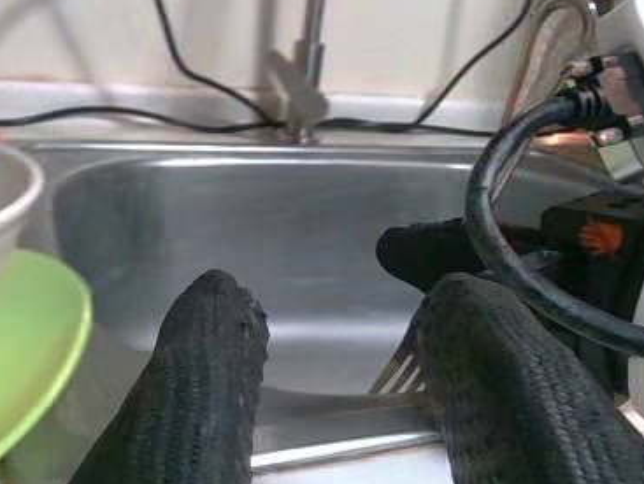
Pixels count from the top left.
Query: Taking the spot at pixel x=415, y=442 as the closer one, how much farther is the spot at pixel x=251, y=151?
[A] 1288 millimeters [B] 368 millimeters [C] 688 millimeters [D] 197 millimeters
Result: B
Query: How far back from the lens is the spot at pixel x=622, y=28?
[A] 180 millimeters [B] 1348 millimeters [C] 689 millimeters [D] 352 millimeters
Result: A
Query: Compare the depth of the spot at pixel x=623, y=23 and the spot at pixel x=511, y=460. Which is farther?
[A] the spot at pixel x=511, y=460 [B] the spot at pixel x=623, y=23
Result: B
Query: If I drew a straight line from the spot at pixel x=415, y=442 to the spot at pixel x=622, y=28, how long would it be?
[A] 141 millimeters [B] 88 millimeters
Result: A
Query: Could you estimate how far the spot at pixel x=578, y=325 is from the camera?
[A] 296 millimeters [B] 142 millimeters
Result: B
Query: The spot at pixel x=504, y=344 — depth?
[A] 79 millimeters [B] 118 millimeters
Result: A
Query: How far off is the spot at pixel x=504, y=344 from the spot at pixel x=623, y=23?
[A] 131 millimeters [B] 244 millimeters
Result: A
